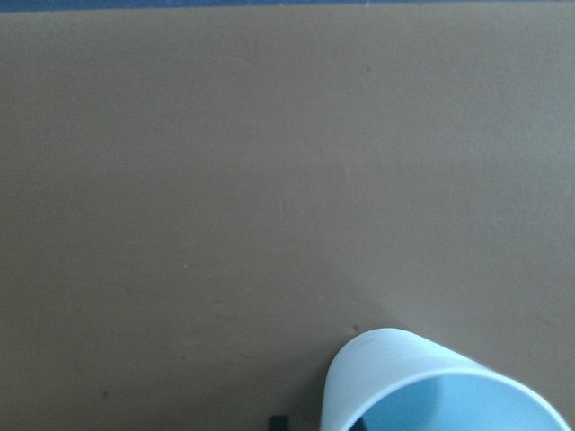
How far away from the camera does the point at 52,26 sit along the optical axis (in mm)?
201

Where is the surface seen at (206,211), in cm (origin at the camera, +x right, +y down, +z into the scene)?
(-3.9, -0.3, 20.0)

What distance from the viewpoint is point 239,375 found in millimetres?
198

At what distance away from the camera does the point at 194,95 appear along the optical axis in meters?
0.200

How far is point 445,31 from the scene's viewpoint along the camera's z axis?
0.657ft

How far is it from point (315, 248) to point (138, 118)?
0.105 metres

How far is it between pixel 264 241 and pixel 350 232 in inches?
1.63

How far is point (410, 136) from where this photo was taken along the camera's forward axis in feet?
0.656

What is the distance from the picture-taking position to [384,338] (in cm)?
18.9

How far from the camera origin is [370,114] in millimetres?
200

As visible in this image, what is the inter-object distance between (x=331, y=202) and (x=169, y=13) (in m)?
0.120

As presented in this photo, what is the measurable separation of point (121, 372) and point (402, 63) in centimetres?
19.9

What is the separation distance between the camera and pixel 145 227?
0.200 m

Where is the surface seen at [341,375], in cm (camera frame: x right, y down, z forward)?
(2.3, 6.7, 17.8)

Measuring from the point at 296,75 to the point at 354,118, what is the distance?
35 mm

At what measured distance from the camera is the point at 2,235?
0.654 feet

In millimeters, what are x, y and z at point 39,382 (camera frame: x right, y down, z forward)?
(-118, 78, 198)

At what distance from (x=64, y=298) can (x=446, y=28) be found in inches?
8.83
